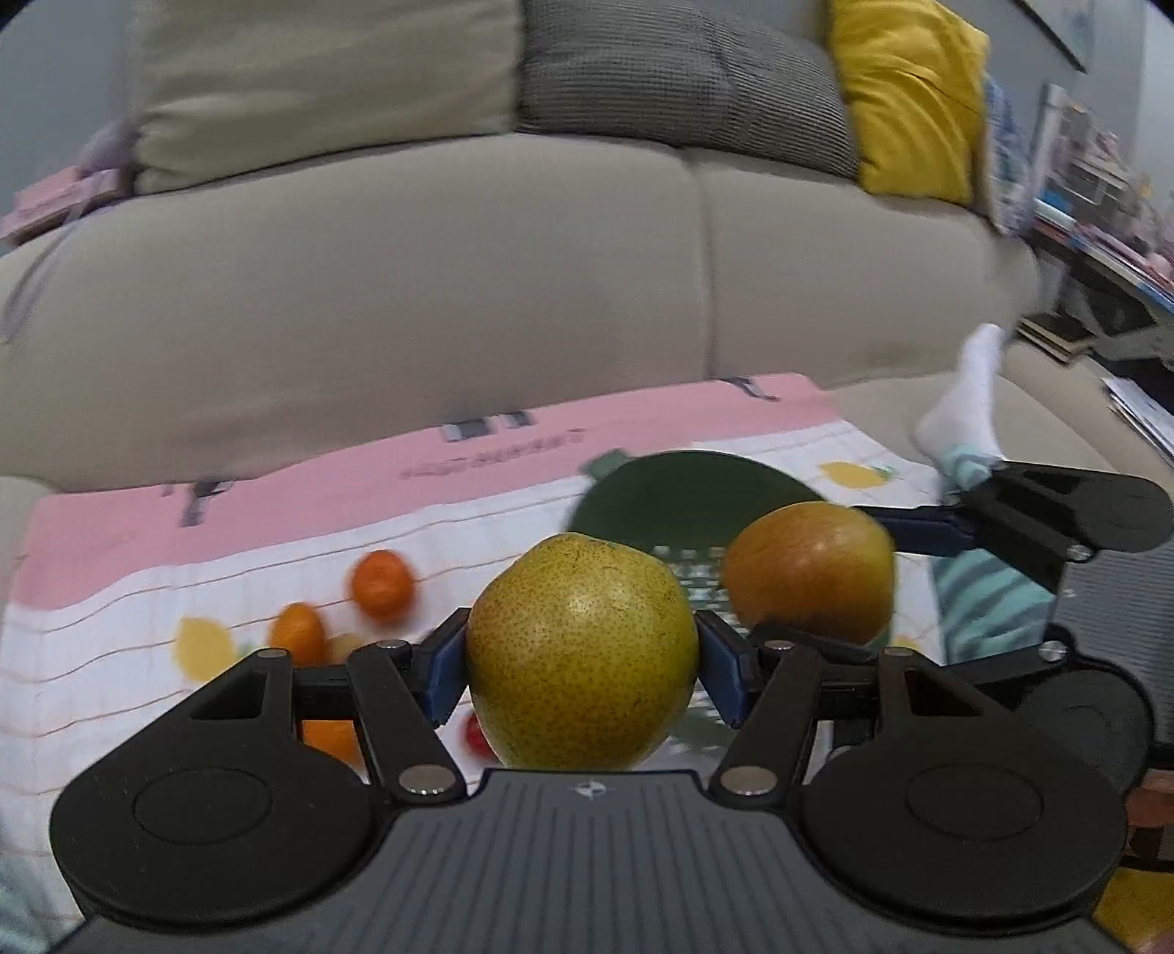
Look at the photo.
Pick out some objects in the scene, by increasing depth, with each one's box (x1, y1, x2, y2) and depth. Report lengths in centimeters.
1. small red fruit: [464, 711, 497, 760]; 26.7 cm
2. teal striped cloth: [933, 445, 1053, 663]; 31.0 cm
3. beige sofa: [0, 134, 1174, 572]; 41.3 cm
4. dark gray pillow: [520, 0, 858, 178]; 48.3 cm
5. pink and white tablecloth: [0, 375, 940, 934]; 57.2 cm

